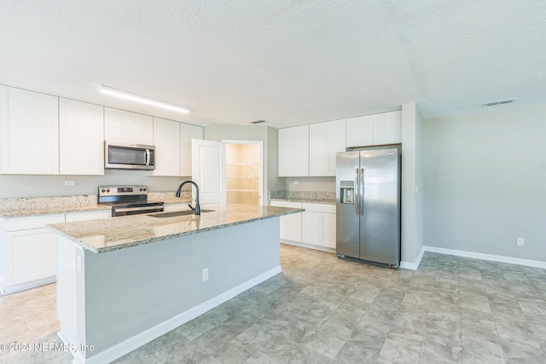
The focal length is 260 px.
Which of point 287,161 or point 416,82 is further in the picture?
point 287,161

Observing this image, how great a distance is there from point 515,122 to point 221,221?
4.64m

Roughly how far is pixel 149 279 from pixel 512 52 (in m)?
3.63

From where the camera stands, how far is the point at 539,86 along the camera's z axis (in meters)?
2.99

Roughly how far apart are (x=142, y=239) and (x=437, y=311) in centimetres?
278

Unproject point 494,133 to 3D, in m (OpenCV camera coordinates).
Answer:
(3.51, -0.77, 4.05)

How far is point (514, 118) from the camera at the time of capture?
389cm

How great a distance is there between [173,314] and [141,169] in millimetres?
2664

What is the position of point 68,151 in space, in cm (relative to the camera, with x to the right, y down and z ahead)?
(-281, -42, 350)

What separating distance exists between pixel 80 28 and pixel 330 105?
2.96m

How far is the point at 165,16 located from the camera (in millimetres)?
1722

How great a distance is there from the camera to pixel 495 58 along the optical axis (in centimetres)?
230

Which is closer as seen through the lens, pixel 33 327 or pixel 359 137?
pixel 33 327

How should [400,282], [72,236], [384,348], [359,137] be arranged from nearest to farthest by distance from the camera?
[72,236] → [384,348] → [400,282] → [359,137]

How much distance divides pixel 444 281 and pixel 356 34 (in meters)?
3.16

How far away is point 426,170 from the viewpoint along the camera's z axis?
181 inches

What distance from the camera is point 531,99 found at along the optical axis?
3480 millimetres

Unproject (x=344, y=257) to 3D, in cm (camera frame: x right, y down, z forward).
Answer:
(118, 124, 421)

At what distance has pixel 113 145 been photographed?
12.6ft

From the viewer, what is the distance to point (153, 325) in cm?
211

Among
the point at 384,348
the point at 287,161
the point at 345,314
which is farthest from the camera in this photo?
the point at 287,161

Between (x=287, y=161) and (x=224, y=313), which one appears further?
(x=287, y=161)

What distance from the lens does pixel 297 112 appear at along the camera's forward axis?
13.6ft
